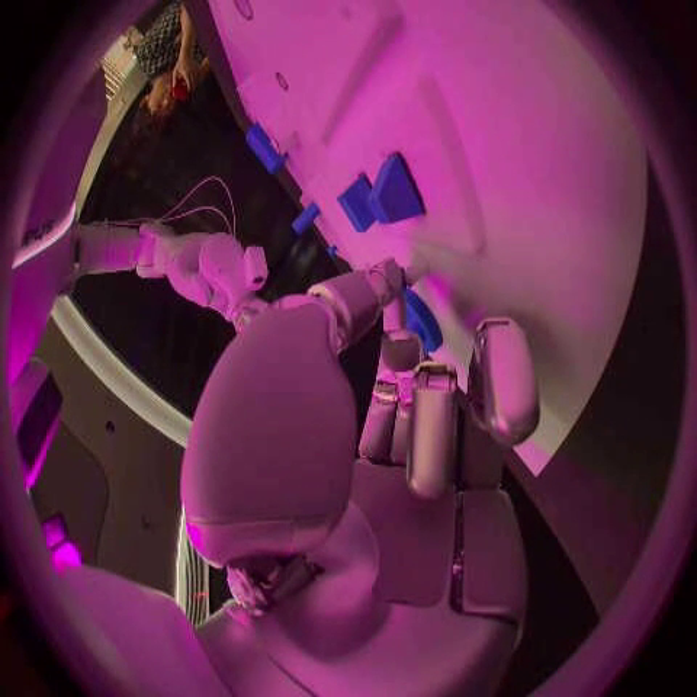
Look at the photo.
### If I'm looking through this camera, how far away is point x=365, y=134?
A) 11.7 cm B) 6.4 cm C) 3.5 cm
B

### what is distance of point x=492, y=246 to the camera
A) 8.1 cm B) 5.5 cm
B

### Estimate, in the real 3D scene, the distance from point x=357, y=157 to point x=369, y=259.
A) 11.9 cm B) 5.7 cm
A

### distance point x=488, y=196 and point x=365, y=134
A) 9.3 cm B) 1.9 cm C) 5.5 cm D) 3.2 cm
C

